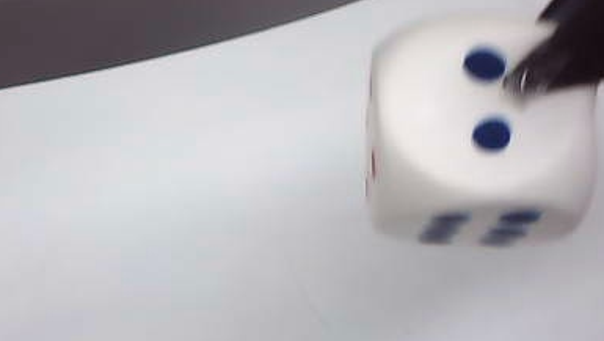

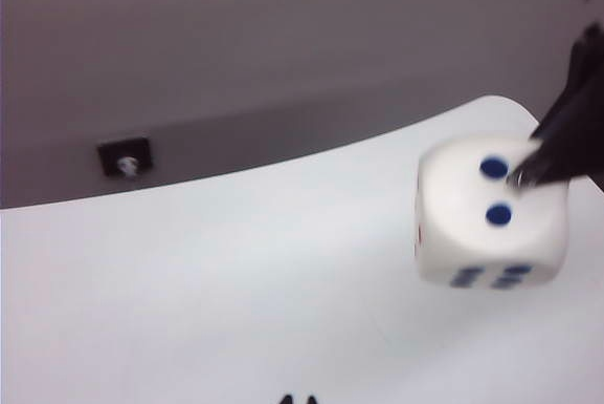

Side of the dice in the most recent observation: right.
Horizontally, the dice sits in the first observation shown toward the right.
